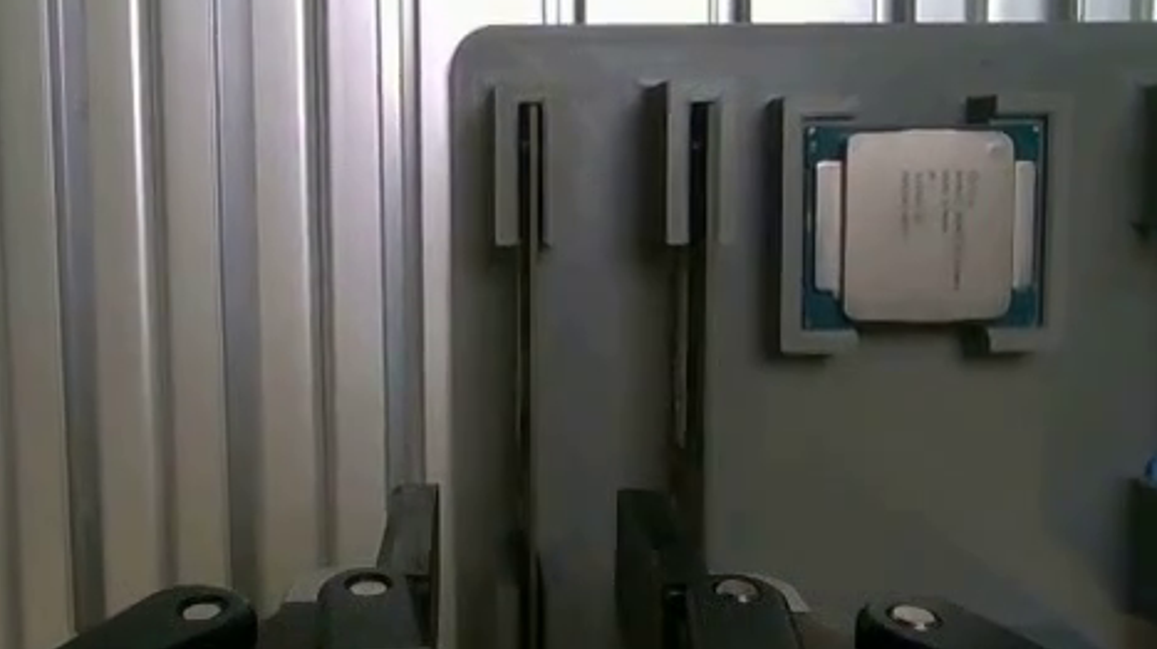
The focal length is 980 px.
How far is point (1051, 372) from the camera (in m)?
0.23
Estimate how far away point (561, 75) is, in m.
0.23
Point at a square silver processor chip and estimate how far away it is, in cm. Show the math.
Pixel: (930, 194)
Opposite edges: (929, 130), (929, 320)
Apparent size = 320 − 130 = 190 px
Physical size ≈ 4.2 cm
Depth = focal length × physical size ÷ apparent size = 980 × 4.2 ÷ 190 = 21.7 cm
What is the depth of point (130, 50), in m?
0.23
